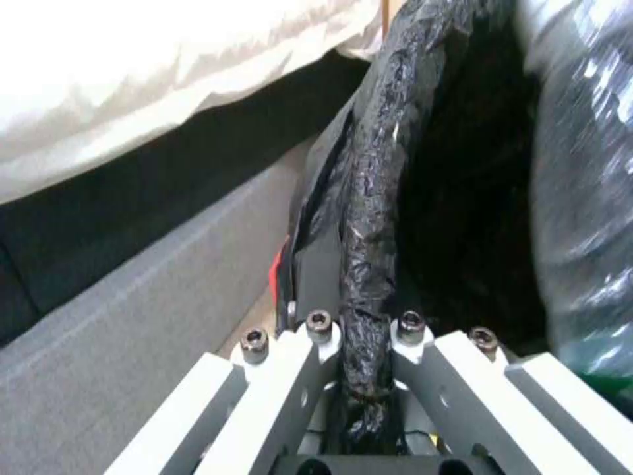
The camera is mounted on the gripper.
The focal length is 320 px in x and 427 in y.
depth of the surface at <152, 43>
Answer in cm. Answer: I'd say 31.7 cm.
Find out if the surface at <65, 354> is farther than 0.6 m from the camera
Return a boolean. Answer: False
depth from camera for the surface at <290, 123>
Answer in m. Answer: I'd estimate 0.603 m.
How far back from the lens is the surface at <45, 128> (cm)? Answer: Depth: 26.1 cm.
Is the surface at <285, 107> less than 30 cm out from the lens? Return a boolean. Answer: False
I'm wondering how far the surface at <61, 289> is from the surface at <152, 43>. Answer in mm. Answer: ~222 mm
